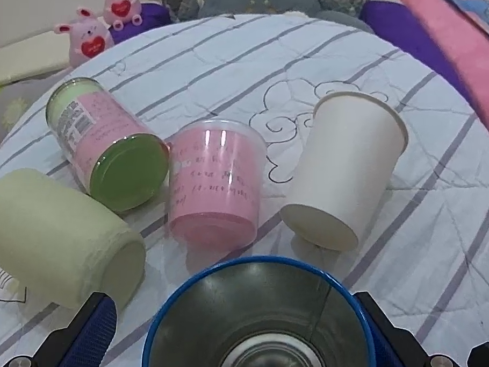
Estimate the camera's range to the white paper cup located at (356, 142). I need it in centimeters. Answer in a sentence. The z-distance from the camera to the white paper cup located at (356, 142) is 18.6 cm.
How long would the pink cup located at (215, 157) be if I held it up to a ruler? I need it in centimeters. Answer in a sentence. The longest side of the pink cup located at (215, 157) is approximately 8.3 cm.
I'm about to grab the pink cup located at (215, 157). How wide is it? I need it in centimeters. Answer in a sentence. The breadth of the pink cup located at (215, 157) is about 5.7 cm.
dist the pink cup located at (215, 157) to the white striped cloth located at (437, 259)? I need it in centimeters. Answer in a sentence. From the pink cup located at (215, 157) to the white striped cloth located at (437, 259) it is 16.5 cm.
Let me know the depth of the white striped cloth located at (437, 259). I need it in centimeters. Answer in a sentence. The white striped cloth located at (437, 259) lies at roughly 19.3 cm from the camera.
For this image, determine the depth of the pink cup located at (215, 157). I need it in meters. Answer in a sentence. The pink cup located at (215, 157) is at a depth of 0.201 m.
